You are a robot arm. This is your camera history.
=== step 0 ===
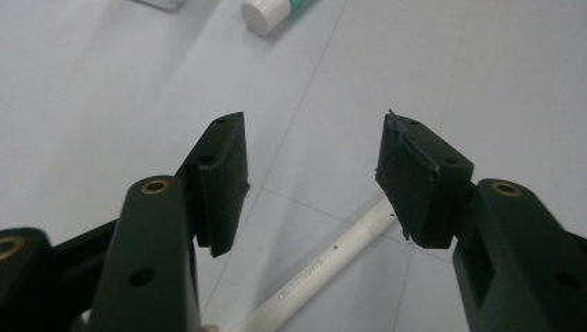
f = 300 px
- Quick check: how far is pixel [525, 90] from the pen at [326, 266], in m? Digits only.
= 0.189
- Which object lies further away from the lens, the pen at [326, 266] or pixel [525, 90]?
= pixel [525, 90]
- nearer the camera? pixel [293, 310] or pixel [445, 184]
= pixel [445, 184]
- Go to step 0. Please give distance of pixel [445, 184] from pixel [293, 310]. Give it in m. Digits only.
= 0.110
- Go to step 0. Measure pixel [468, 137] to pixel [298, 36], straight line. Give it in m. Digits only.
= 0.137
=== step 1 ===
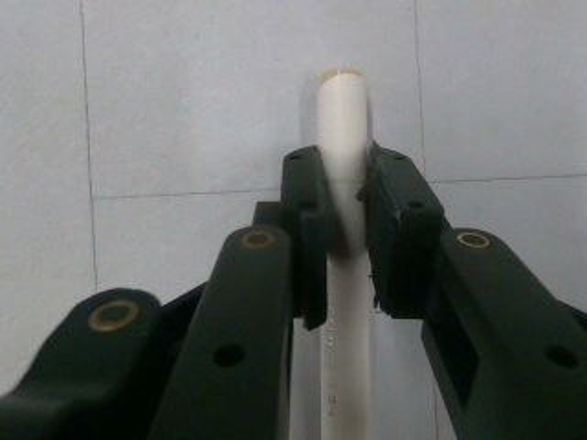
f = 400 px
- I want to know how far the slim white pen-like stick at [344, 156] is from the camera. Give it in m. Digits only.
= 0.097
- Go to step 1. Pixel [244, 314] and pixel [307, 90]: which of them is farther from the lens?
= pixel [307, 90]
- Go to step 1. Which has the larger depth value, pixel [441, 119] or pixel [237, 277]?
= pixel [441, 119]
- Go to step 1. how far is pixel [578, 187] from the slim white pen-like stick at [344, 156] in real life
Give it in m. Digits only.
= 0.066
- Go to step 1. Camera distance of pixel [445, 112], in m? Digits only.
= 0.106
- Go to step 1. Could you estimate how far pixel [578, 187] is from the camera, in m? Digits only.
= 0.104
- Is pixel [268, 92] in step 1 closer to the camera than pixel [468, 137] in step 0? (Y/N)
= Y.
